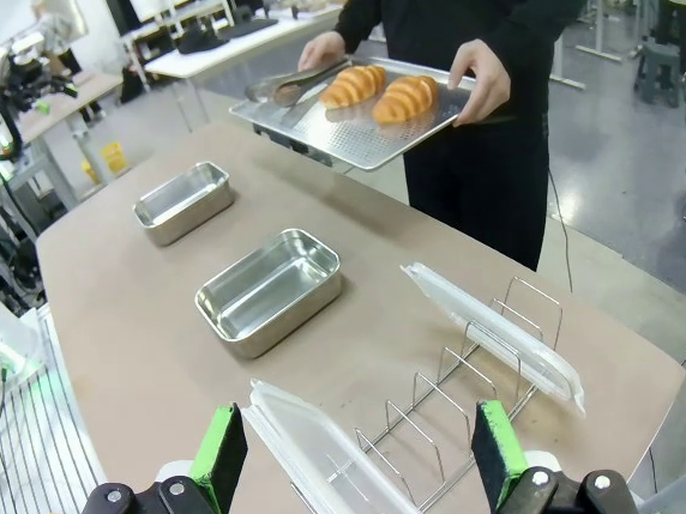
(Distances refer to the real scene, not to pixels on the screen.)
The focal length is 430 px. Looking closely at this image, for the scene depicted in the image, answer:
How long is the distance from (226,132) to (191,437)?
0.80 meters

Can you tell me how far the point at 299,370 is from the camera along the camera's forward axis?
514mm

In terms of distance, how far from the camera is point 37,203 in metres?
2.28

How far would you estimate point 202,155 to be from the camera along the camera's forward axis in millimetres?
990

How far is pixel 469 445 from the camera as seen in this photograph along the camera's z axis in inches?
16.00

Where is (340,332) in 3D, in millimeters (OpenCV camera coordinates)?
(-4, 96, 546)

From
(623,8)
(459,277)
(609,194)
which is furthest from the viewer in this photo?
(623,8)

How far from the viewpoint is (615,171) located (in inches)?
80.22

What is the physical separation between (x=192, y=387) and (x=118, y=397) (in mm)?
123

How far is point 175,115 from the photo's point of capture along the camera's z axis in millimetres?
3691

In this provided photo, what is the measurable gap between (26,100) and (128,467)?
0.80 meters

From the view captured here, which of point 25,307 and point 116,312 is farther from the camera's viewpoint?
point 25,307

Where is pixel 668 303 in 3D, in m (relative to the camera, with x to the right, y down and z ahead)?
(1.313, 0.168, 1.395)

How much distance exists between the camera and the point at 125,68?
14.990 ft

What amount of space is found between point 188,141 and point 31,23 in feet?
18.78

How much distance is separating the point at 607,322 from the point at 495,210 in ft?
1.48

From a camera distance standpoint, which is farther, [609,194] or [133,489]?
[609,194]

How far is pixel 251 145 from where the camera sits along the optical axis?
0.96m

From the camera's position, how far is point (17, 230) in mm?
2250

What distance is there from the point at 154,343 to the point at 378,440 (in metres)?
0.36

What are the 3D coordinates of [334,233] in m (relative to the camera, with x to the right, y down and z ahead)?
(-0.014, -0.038, 0.686)

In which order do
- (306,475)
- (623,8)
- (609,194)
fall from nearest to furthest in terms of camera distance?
(306,475), (609,194), (623,8)

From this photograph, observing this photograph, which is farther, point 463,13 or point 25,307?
point 25,307
